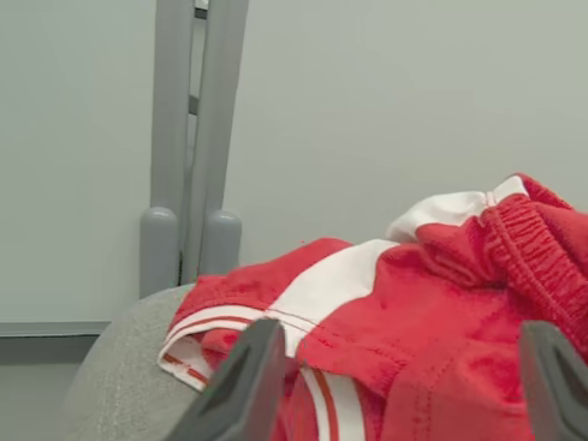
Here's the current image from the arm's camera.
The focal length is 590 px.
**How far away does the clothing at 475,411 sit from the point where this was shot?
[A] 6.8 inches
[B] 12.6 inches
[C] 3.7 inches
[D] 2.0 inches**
[A]

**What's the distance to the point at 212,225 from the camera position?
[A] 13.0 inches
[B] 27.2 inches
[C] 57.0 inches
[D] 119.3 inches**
[B]

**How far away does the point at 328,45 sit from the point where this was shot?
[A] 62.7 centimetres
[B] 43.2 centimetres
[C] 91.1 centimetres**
[A]

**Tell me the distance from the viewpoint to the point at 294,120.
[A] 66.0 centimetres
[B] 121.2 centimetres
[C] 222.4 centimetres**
[A]

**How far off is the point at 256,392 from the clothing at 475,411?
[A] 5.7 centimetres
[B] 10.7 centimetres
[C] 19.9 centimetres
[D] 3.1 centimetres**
[B]

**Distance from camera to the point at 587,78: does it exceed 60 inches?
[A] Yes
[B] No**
[B]

